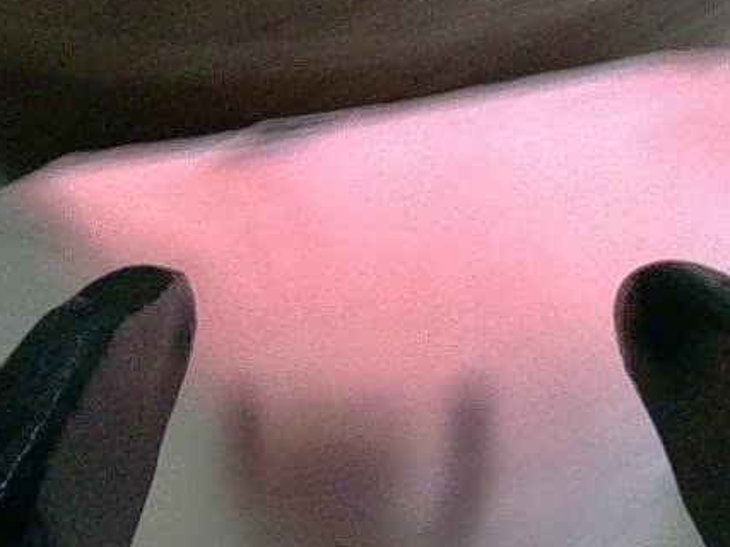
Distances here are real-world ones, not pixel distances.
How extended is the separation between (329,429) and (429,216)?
89 mm

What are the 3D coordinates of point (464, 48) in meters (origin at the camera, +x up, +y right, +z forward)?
(0.082, 0.036, 0.251)

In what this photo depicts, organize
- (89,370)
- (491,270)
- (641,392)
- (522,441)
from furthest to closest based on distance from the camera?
(522,441) > (491,270) > (641,392) > (89,370)

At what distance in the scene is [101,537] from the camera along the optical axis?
75 millimetres

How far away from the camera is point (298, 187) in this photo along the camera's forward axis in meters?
0.230

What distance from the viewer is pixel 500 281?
0.743 feet

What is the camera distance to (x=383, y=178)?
229 millimetres

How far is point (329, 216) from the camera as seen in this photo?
229mm

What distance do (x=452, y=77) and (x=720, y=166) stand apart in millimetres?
97

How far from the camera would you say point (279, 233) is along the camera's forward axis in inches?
9.08

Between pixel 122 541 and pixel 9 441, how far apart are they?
26 mm

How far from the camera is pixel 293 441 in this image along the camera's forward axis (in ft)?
0.877

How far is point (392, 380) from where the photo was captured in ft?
0.795

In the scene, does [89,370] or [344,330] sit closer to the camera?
[89,370]

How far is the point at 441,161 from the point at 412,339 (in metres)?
0.060

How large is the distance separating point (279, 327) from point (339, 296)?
24 mm

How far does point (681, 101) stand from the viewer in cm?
23.0

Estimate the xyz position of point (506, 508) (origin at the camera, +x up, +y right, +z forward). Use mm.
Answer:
(-94, 57, 288)

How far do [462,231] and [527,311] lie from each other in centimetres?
3.4

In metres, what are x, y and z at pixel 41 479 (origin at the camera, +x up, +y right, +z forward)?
(-0.018, -0.028, 0.062)

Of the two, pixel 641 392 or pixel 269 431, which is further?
pixel 269 431

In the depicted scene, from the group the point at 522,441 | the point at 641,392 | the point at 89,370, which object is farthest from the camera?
the point at 522,441

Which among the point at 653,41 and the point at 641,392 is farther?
the point at 653,41
